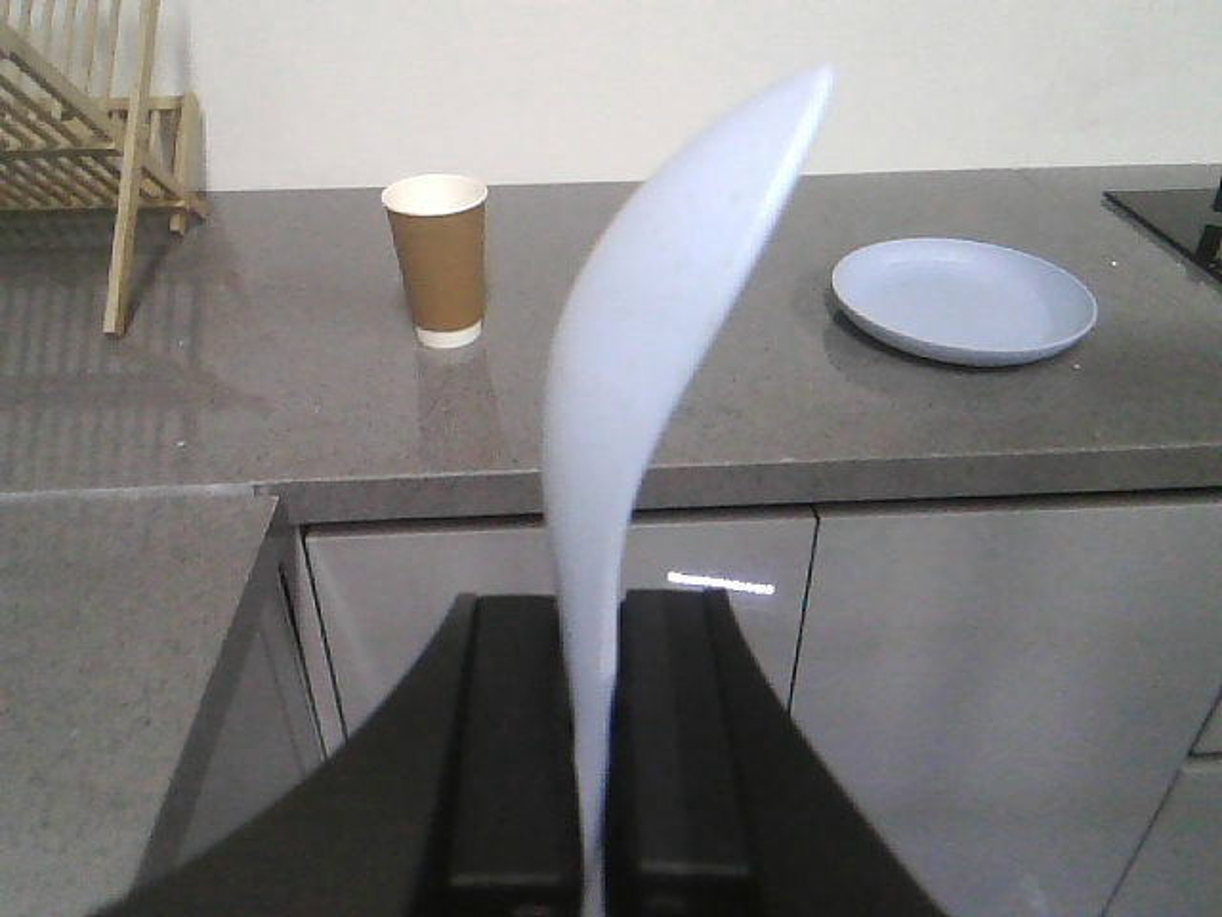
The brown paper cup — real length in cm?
My estimate is 14.8 cm.
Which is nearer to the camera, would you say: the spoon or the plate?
It looks like the spoon is nearer.
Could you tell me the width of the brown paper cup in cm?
Roughly 6.9 cm.
